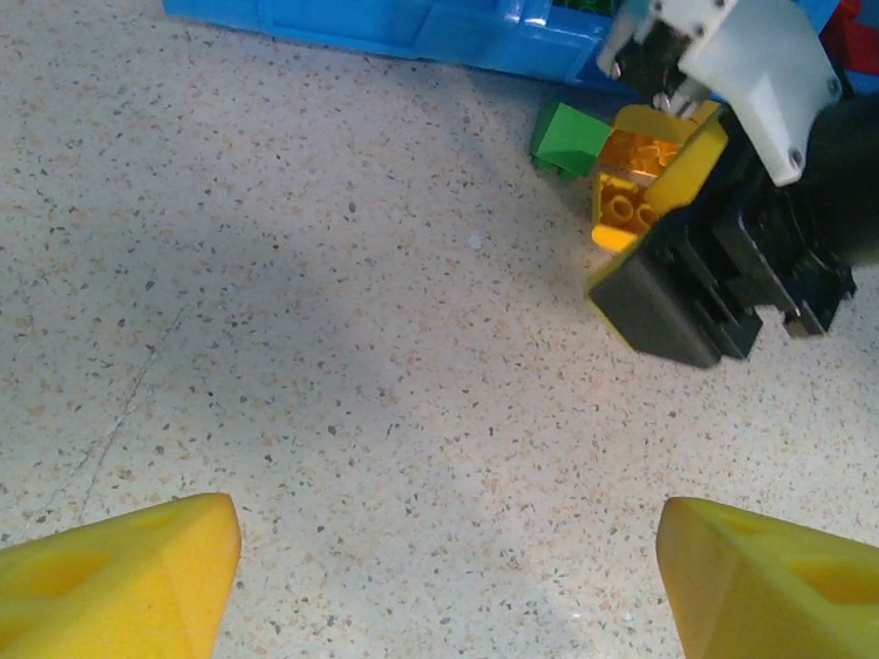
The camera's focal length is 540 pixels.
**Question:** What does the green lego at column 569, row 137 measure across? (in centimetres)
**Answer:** Roughly 3.6 cm

